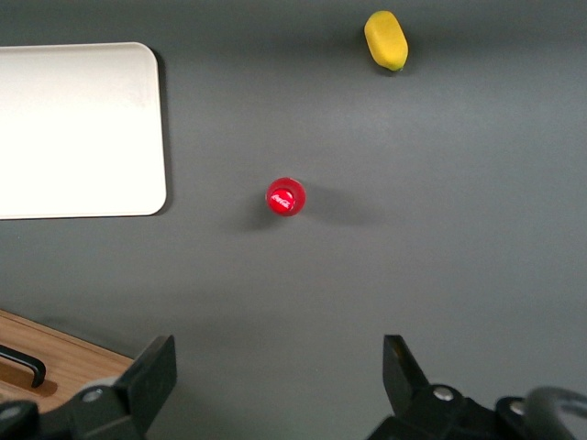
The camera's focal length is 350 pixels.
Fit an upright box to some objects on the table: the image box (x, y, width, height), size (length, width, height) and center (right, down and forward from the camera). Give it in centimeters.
red bottle: [266, 177, 40, 39]; [4.5, 4.4, 16.3]; [-0.8, -3.6, 48.7] cm

